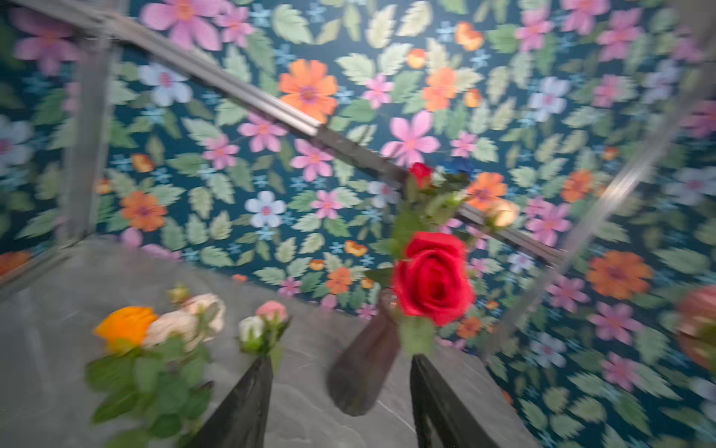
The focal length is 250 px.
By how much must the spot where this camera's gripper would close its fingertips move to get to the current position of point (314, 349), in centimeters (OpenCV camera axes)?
(-6.9, 20.3, 45.4)

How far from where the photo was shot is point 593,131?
0.65 meters

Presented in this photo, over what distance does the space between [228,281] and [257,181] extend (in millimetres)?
235

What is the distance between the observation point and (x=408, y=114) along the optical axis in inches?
22.01

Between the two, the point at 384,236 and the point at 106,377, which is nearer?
the point at 106,377

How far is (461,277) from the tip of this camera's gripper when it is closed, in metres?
0.12

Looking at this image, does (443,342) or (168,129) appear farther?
(443,342)

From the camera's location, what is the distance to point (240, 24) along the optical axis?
0.45 metres

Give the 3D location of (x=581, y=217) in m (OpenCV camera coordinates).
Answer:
(0.708, -0.022, 0.747)

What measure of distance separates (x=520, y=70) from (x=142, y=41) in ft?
2.43

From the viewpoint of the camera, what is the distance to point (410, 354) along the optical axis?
0.23 meters

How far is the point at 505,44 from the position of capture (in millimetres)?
533

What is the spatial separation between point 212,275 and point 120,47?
437 mm

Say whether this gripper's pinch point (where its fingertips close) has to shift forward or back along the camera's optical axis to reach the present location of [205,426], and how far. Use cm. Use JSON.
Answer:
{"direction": "back", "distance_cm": 3.2}

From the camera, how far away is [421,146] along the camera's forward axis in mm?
593

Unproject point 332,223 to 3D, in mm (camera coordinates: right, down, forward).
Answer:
(-35, -5, 639)

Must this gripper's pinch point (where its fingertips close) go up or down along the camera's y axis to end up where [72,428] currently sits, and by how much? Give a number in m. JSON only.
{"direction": "down", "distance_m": 0.170}

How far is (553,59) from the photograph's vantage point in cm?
56.0

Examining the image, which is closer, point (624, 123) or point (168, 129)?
point (168, 129)

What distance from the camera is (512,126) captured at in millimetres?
606

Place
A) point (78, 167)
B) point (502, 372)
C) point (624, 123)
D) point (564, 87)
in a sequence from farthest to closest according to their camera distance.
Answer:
point (502, 372)
point (624, 123)
point (564, 87)
point (78, 167)

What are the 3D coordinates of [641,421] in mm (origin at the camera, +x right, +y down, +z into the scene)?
(645, 399, 544)

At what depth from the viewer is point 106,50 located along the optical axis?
41.3 cm

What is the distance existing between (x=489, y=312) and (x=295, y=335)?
2.177 feet

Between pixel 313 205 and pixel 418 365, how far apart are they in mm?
543

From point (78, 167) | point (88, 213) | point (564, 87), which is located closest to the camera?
point (78, 167)

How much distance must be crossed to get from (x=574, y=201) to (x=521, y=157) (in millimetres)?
246
